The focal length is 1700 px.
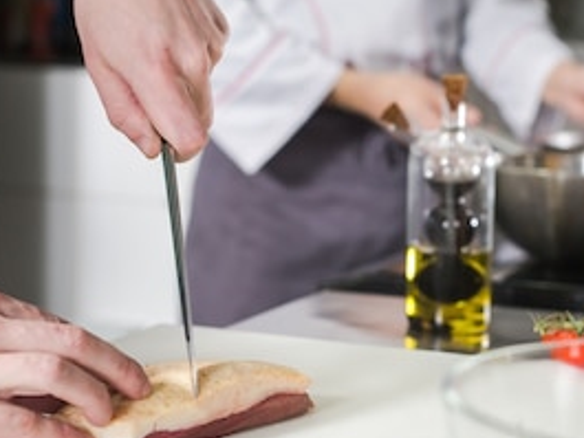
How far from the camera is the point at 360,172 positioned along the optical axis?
7.21 ft

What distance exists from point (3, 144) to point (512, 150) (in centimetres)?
169

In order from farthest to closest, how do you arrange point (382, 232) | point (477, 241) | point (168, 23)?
point (382, 232), point (477, 241), point (168, 23)

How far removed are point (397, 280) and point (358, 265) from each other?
754 millimetres

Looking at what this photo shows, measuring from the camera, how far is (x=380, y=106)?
2.07 metres

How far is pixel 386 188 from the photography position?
2.19m

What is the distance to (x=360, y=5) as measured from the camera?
228 cm

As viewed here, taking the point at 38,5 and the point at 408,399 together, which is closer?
the point at 408,399

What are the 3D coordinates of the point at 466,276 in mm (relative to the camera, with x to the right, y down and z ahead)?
(128, 42, 1245)

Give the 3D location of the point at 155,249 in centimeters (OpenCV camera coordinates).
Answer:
(-25, 6, 308)

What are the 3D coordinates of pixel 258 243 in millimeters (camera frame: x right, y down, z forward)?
(-43, 31, 2208)

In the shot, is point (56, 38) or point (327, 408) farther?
point (56, 38)

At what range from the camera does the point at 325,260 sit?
7.21ft

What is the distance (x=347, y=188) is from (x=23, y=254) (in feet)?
3.82

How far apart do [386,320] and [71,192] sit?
73.5 inches

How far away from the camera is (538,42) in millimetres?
2327

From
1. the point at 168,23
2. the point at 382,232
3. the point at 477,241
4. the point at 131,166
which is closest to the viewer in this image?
the point at 168,23

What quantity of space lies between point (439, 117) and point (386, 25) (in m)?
0.45

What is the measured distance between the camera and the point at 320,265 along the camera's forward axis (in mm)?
2196

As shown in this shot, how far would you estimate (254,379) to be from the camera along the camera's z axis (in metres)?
0.95

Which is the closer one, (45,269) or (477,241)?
(477,241)

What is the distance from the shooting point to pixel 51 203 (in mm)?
3143

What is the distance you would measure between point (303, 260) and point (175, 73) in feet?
4.01
